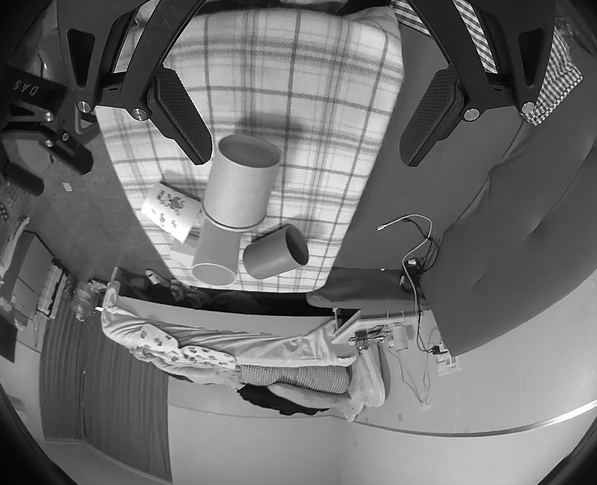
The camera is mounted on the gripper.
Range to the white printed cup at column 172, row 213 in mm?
286
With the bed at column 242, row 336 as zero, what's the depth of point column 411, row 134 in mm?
-1349
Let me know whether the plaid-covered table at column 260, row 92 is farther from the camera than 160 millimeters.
Yes
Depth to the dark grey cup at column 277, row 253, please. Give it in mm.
367
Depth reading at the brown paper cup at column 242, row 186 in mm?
229
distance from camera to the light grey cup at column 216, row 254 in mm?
313
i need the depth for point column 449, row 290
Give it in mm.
746
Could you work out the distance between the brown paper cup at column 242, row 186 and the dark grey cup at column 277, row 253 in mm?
158
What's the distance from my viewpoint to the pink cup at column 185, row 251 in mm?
377
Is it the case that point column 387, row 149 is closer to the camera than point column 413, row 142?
No
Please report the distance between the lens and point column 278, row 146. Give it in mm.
271
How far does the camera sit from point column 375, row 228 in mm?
726
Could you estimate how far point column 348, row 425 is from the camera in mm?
1797
